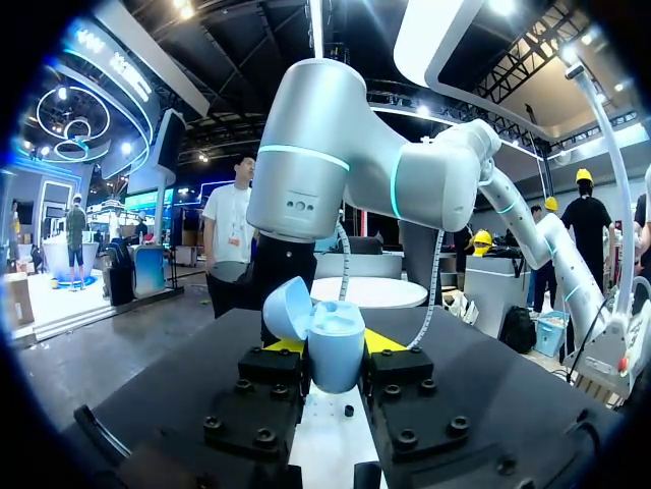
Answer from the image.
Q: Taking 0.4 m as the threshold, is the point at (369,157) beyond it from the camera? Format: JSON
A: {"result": false}
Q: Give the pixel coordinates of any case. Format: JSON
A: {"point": [336, 360]}
